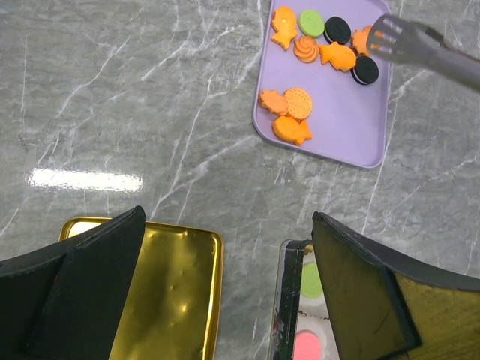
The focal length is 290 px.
### In image coordinates, must the green cookie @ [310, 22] move up or down to reach the purple tray @ [347, 120]?
Down.

### State which way the purple tray @ [347, 120] must move sideways for it to be horizontally centred in the photo.
Left.

### The gripper's maximum opening is 4in. Is the green cookie too wide to go between the fingers? (Y/N)
N.

